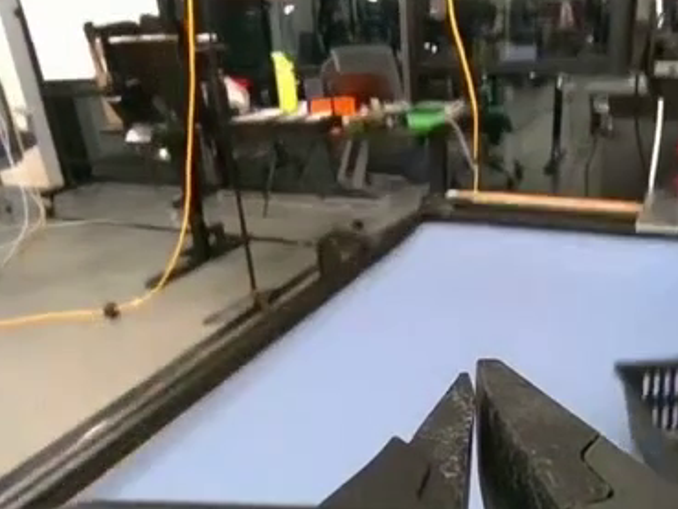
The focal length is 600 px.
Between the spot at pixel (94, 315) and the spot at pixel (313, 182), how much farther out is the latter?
1.83 metres.
